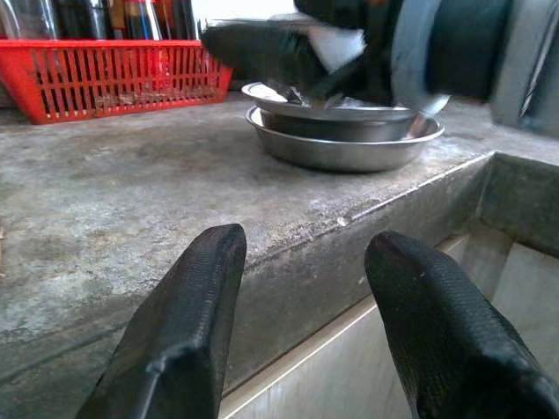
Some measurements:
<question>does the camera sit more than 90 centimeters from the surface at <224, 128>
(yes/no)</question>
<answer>no</answer>
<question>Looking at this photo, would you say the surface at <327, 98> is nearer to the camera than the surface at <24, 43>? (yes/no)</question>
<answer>yes</answer>
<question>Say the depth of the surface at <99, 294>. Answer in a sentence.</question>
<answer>The distance between the lens and the surface at <99, 294> is 14.2 centimeters.</answer>
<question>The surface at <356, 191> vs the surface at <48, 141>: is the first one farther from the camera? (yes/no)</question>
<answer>no</answer>
